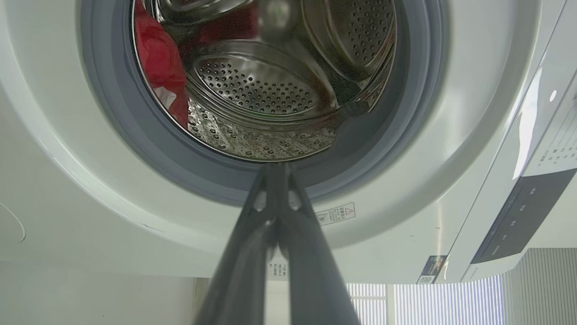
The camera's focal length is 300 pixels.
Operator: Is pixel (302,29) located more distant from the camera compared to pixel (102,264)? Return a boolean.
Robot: true
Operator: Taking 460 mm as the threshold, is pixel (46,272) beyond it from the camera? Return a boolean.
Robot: true
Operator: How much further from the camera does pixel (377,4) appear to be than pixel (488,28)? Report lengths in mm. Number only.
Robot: 308
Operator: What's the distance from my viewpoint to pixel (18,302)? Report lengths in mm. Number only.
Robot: 538
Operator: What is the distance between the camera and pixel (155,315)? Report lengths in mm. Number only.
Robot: 1103
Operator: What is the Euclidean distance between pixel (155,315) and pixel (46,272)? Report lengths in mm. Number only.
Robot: 606
